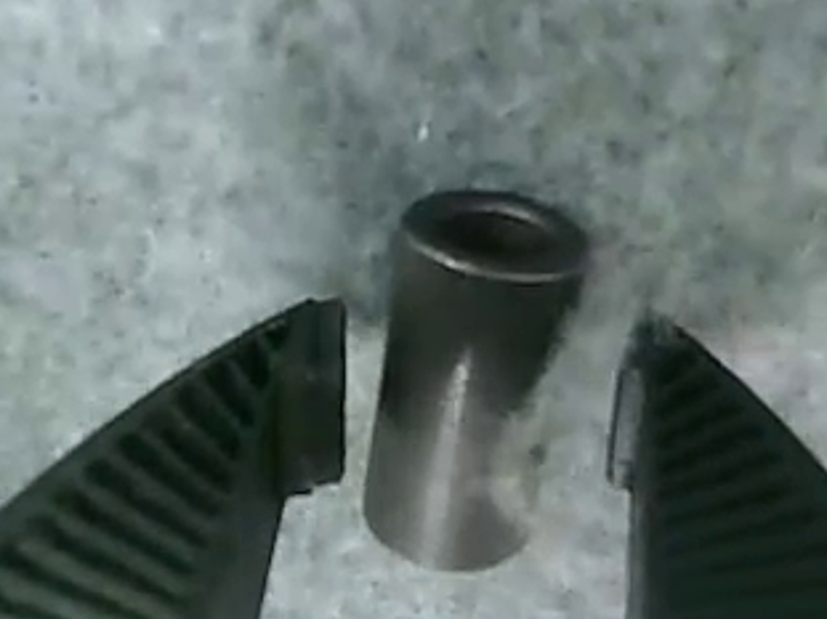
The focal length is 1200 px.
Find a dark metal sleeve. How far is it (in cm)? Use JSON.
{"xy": [469, 410], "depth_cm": 11.1}
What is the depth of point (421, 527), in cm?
12.0
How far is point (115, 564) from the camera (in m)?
0.091
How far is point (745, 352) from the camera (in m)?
0.126
